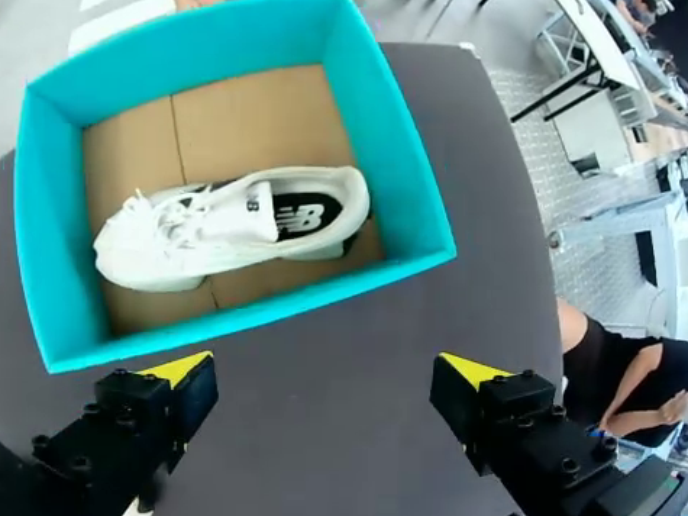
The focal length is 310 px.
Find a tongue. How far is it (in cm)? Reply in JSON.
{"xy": [242, 216], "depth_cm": 24.3}
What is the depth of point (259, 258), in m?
0.256
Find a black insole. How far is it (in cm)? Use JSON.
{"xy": [300, 213], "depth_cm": 30.9}
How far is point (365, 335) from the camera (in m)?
0.360
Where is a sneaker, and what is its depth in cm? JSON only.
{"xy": [171, 238], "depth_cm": 23.6}
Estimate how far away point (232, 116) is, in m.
0.344
